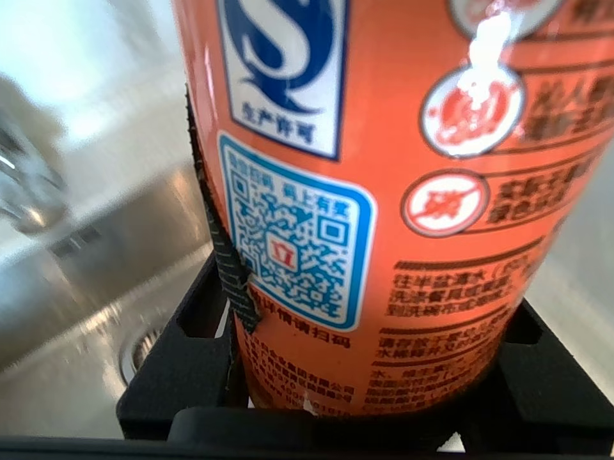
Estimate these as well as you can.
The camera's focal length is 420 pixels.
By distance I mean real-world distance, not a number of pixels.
| d(the spot at pixel (491, 305), the spot at pixel (18, 365)) | 26.8 in |
| the spot at pixel (56, 203) camera range | 16.2 in |
| closer to camera (the spot at pixel (491, 305) vs the spot at pixel (72, 284)) | the spot at pixel (491, 305) |
| the spot at pixel (144, 312) depth estimate | 24.5 in |
| 3D dist the spot at pixel (171, 283) to the spot at pixel (144, 312) | 2.3 in |
| the spot at pixel (98, 227) ↔ the spot at pixel (56, 203) distance | 2.7 in |
| the spot at pixel (98, 227) vs the spot at pixel (171, 283) closest | the spot at pixel (98, 227) |
